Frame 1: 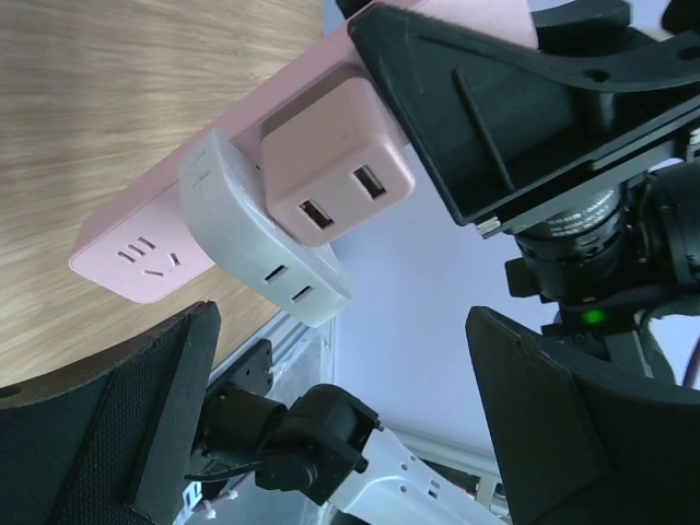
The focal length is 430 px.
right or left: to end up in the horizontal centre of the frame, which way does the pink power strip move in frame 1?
right

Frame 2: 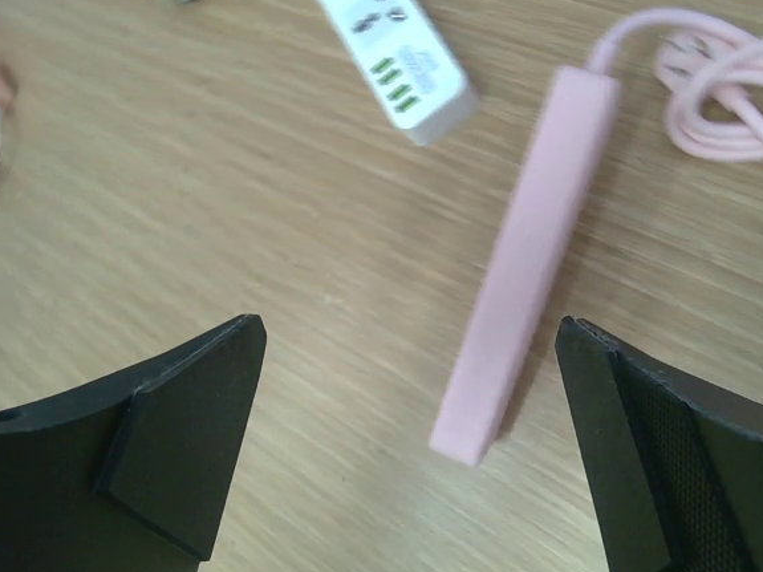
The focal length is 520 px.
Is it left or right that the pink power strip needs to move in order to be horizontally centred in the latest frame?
left

